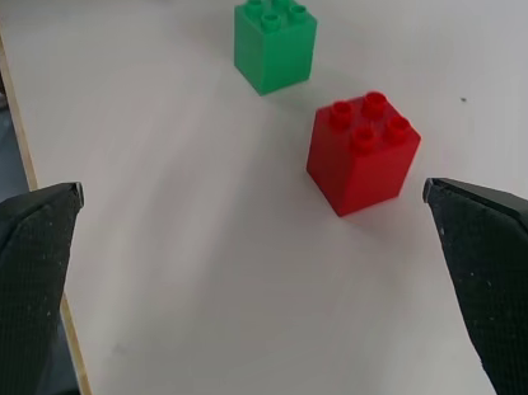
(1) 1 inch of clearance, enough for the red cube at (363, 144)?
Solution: no
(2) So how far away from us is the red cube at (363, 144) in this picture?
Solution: 7.3 inches
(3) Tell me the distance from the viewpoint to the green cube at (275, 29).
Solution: 9.5 inches
